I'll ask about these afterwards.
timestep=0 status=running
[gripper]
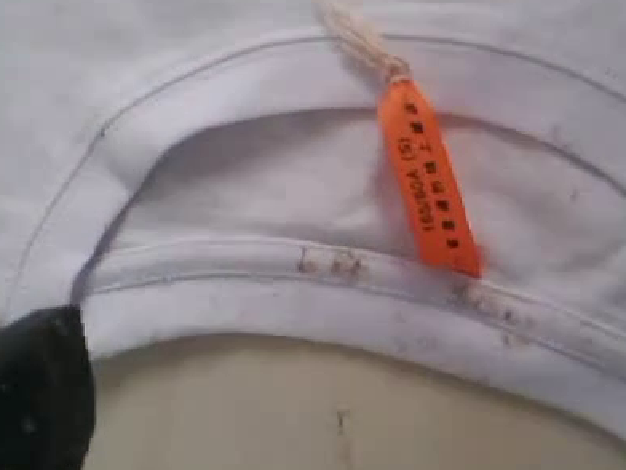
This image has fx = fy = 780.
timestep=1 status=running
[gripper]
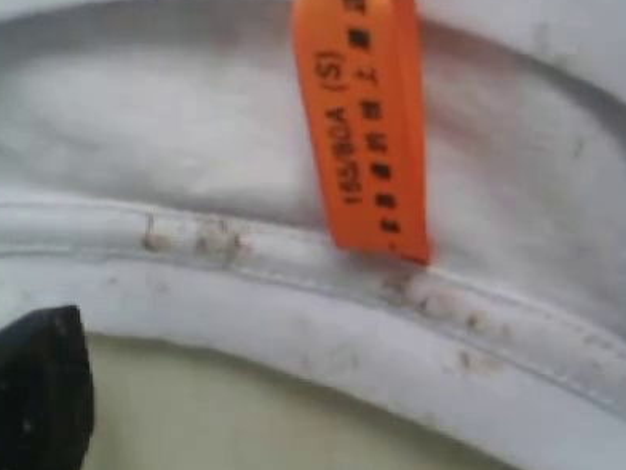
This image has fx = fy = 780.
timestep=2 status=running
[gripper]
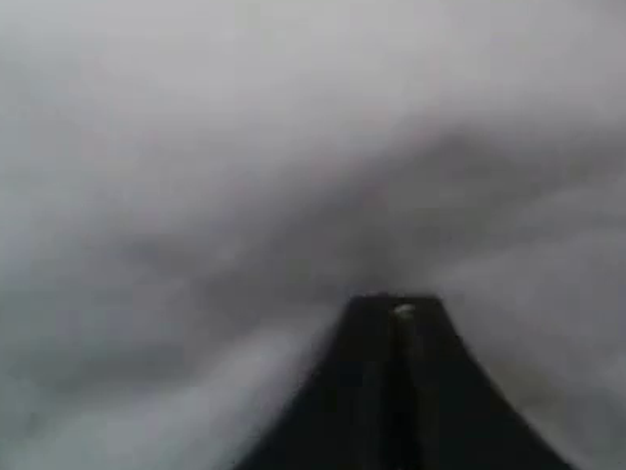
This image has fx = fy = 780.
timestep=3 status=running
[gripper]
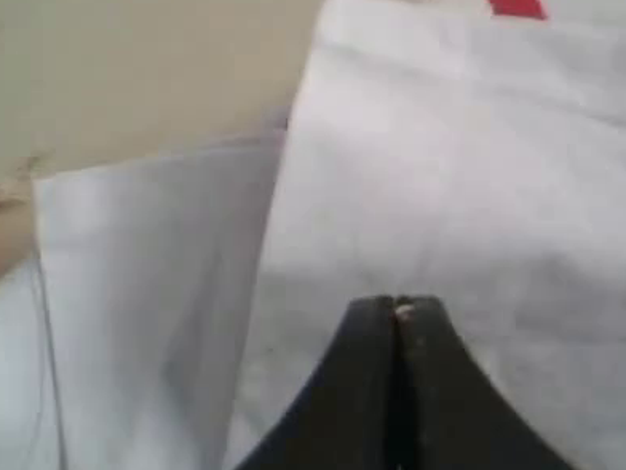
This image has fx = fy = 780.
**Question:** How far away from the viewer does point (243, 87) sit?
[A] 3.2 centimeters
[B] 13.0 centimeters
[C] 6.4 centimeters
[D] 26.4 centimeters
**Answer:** [D]

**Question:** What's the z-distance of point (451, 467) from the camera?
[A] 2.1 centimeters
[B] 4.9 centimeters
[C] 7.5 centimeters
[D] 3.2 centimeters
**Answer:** [C]

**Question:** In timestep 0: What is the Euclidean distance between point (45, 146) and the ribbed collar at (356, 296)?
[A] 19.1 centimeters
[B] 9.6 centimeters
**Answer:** [B]

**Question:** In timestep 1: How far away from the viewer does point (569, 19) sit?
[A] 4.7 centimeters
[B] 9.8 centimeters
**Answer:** [B]

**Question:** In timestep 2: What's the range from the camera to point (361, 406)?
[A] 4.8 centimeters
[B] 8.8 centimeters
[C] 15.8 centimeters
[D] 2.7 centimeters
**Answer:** [B]

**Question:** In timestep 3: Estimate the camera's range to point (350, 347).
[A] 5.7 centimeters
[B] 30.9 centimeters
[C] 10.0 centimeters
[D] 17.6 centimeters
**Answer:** [C]

